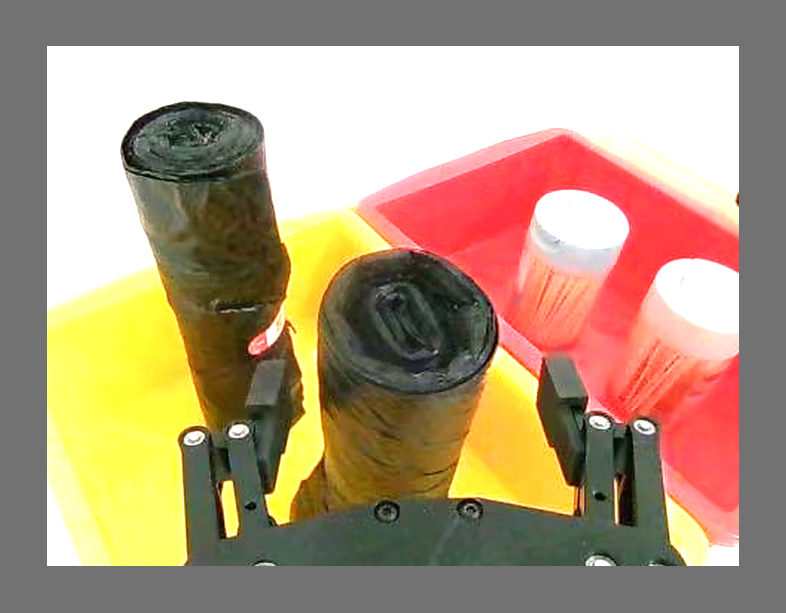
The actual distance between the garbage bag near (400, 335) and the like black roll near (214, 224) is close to eight centimetres.
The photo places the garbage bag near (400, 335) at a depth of fourteen centimetres.
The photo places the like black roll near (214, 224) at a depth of nineteen centimetres.
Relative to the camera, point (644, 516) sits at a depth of thirteen centimetres.
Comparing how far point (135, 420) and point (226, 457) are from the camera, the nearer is point (226, 457).
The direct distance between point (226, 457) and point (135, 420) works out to eighteen centimetres.
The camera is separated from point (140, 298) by twenty-eight centimetres.
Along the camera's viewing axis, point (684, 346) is twenty-seven centimetres out.
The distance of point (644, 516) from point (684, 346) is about sixteen centimetres.
